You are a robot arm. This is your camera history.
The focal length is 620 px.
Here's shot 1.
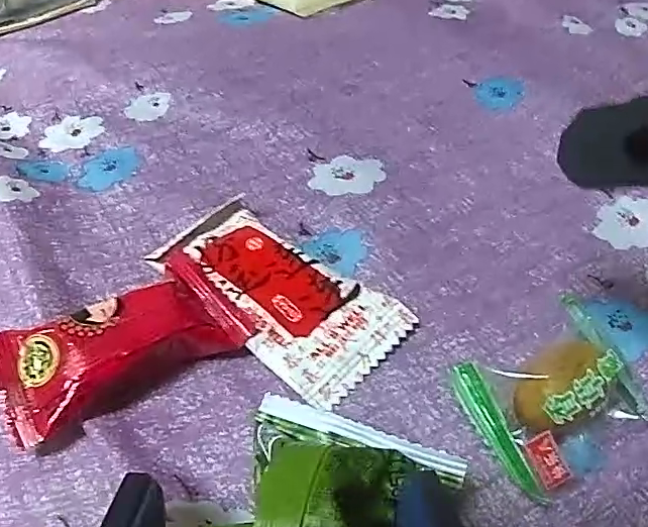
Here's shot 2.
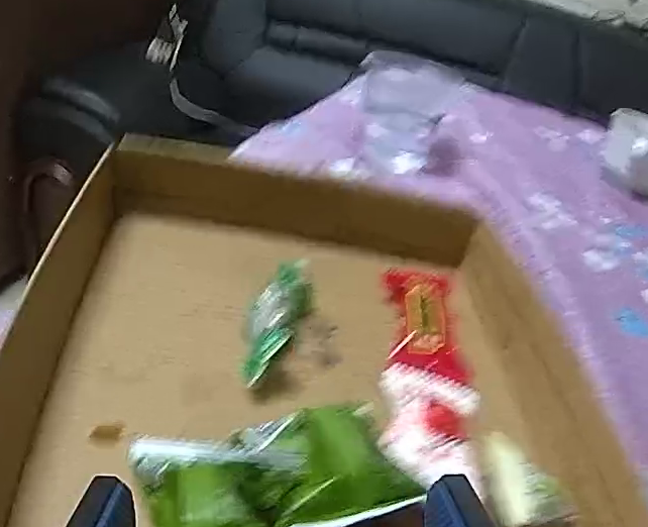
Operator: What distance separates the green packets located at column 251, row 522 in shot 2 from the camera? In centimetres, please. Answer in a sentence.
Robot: The z-distance from the camera to the green packets located at column 251, row 522 in shot 2 is 14.1 cm.
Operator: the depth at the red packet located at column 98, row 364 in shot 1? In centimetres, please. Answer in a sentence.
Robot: The red packet located at column 98, row 364 in shot 1 appears at a camera distance of 14.5 cm.
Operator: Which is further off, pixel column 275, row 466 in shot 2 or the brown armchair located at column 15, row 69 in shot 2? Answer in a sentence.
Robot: Between pixel column 275, row 466 in shot 2 and the brown armchair located at column 15, row 69 in shot 2, the more distant from the lens is the brown armchair located at column 15, row 69 in shot 2.
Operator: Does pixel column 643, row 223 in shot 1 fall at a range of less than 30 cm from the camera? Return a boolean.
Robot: True
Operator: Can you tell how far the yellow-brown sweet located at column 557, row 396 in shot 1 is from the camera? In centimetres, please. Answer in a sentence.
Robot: The range from the camera to the yellow-brown sweet located at column 557, row 396 in shot 1 is 13.6 cm.
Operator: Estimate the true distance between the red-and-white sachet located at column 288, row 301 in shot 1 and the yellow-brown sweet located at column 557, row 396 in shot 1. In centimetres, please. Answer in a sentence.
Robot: Measured in 3D, the distance from the red-and-white sachet located at column 288, row 301 in shot 1 to the yellow-brown sweet located at column 557, row 396 in shot 1 is 7.5 cm.
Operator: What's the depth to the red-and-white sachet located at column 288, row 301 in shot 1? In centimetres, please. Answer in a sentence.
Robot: From where the picture was taken, the red-and-white sachet located at column 288, row 301 in shot 1 is about 16.9 cm away.
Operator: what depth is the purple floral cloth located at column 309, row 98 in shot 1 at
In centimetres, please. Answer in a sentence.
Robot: The purple floral cloth located at column 309, row 98 in shot 1 lies at roughly 25.6 cm from the camera.
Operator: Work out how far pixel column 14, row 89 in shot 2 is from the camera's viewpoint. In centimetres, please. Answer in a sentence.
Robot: The camera is separated from pixel column 14, row 89 in shot 2 by 118.2 cm.
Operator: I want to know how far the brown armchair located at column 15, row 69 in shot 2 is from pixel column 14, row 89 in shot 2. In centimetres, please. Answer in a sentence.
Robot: The brown armchair located at column 15, row 69 in shot 2 and pixel column 14, row 89 in shot 2 are 4.6 cm apart.
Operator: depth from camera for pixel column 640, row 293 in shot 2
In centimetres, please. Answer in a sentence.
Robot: The picture puts pixel column 640, row 293 in shot 2 at a depth of 37.2 cm.
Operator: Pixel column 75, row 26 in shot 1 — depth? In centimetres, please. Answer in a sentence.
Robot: Pixel column 75, row 26 in shot 1 is at a depth of 33.2 cm.
